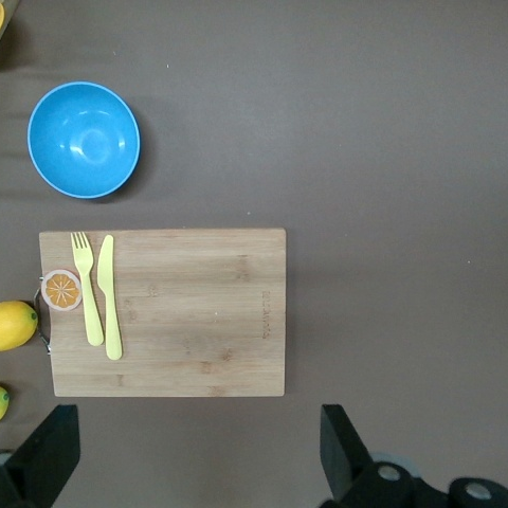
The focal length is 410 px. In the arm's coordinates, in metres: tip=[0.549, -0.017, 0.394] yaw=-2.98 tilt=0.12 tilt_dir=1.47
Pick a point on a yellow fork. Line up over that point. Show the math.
Yellow fork: pixel (87, 287)
Where the gripper would land: (227, 246)
Offset right in the image ~ -0.190 m
Offset up in the image ~ -0.052 m
Image right, in the arm's axes = (cos(yaw), sin(yaw)) = (cos(-2.98), sin(-2.98)) = (-0.987, -0.161)
Image up, in the arm's axes = (-sin(yaw), cos(yaw)) = (0.161, -0.987)
Move = offset right * image right + offset up * image up = -0.190 * (-0.987, -0.161) + (-0.052) * (0.161, -0.987) = (0.179, 0.082) m
Goal = tip + move = (0.549, -0.017) + (0.179, 0.082) = (0.728, 0.065) m
Distance to move = sqrt(0.179**2 + 0.082**2) = 0.197 m
Lined up to begin with (within 0.02 m)? 0.197 >= 0.02, so no
